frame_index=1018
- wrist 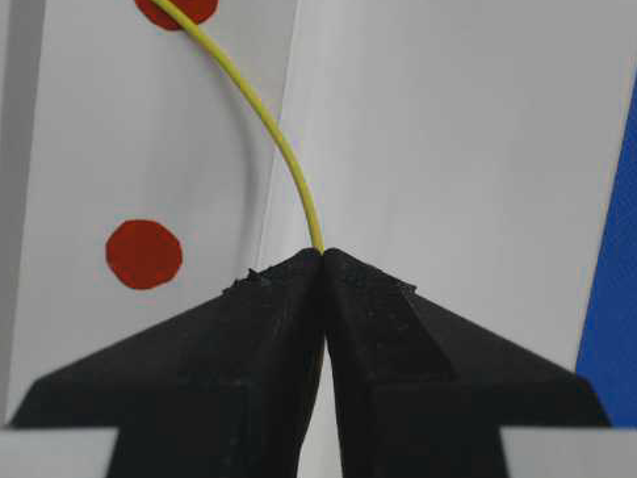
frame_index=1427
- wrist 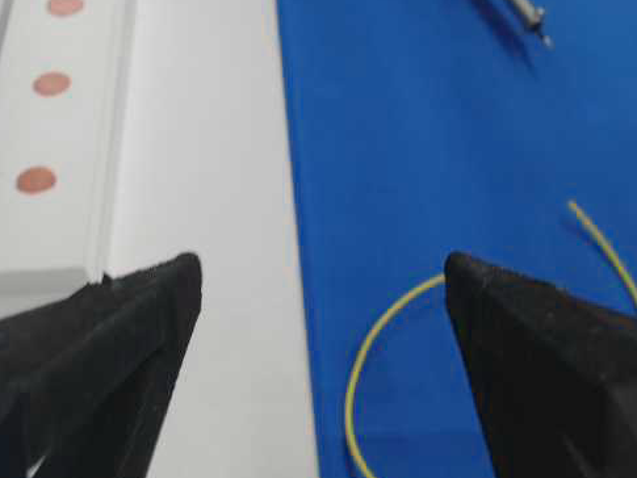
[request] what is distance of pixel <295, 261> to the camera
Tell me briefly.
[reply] Approximately 379 millimeters.
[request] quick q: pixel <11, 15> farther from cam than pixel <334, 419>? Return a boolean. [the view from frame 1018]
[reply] False
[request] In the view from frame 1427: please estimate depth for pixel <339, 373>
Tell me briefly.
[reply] Approximately 348 millimeters.
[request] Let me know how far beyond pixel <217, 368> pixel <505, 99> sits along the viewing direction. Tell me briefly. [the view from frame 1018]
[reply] 125 millimeters more distance.
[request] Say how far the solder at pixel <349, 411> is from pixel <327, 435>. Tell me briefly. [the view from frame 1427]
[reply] Somewhere around 13 millimeters.
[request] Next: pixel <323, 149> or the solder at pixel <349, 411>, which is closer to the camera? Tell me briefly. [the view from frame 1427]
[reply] I'd say the solder at pixel <349, 411>.
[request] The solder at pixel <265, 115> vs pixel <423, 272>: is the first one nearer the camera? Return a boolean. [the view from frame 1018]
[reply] True
